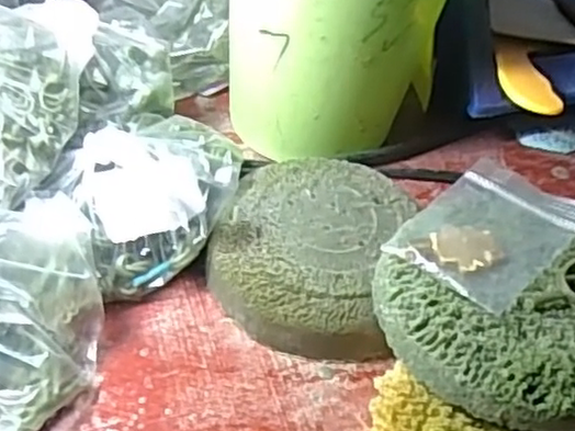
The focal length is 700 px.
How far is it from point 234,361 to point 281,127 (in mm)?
136

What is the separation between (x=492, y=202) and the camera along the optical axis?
31.5 centimetres

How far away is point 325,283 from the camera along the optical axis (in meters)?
0.307

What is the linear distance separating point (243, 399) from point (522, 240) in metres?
0.131

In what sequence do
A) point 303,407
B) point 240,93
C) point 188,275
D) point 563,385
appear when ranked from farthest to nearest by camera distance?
point 240,93 > point 188,275 > point 303,407 > point 563,385

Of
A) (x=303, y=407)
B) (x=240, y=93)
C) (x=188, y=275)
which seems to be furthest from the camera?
(x=240, y=93)

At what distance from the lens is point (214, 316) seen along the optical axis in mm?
328

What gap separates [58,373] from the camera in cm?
27.8

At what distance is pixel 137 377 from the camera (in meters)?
0.299

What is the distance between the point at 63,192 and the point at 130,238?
3.8 cm

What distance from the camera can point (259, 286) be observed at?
1.013 ft

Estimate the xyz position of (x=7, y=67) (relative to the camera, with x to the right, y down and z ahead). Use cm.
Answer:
(-12.6, -6.7, 30.2)

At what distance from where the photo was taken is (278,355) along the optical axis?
31.7cm

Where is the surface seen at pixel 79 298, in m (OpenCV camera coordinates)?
(-0.092, 0.037, 0.297)

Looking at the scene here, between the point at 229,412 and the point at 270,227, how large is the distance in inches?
3.36

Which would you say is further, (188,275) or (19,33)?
(188,275)

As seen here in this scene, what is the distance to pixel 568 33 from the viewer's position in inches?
17.80

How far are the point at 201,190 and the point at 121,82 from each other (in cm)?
8.1

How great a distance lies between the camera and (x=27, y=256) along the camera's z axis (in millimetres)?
297

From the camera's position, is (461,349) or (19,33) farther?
(19,33)

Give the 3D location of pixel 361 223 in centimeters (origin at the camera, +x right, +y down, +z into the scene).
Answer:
(3.3, 0.4, 33.2)

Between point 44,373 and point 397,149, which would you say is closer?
point 44,373

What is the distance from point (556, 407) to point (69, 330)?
0.627 ft
